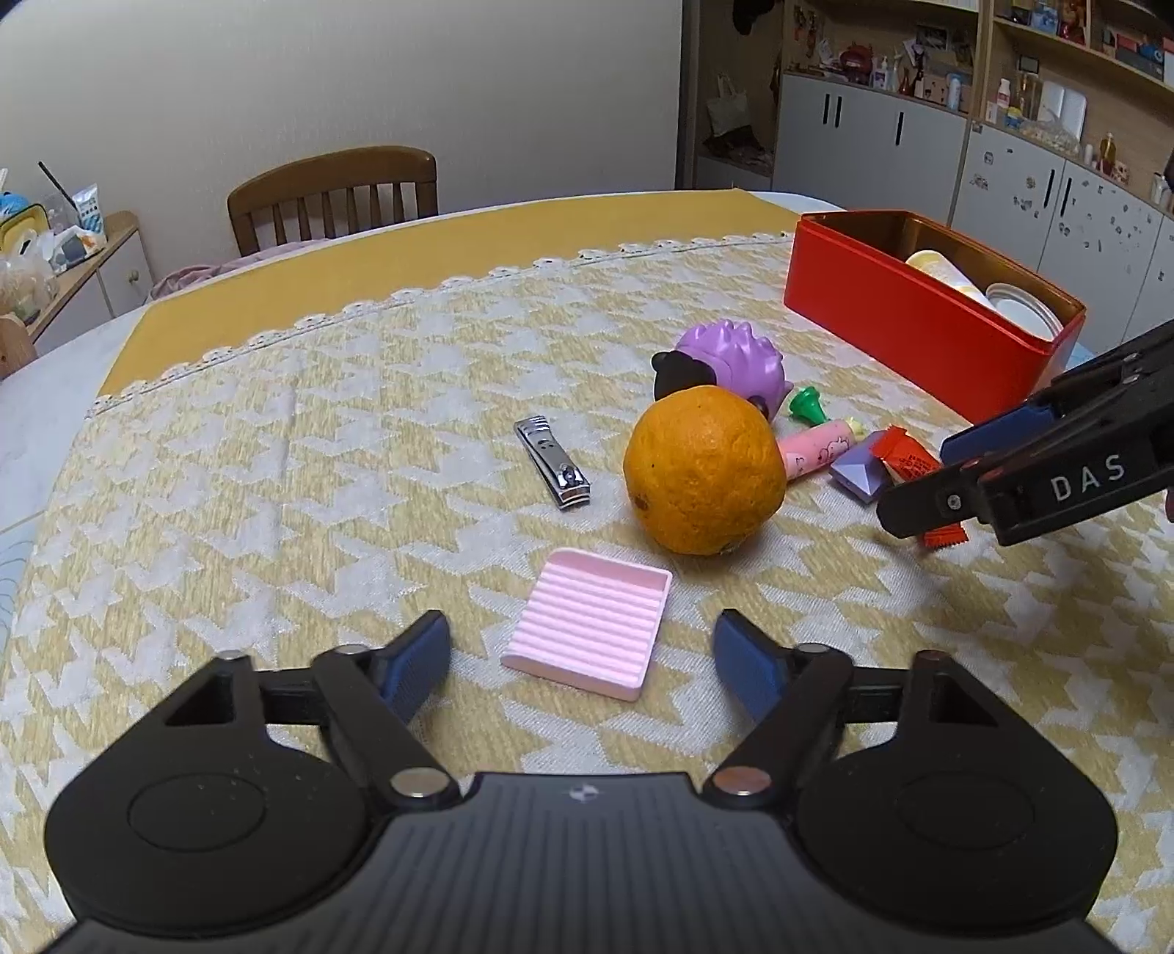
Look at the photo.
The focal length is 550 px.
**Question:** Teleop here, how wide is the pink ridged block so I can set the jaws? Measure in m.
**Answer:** 0.040 m

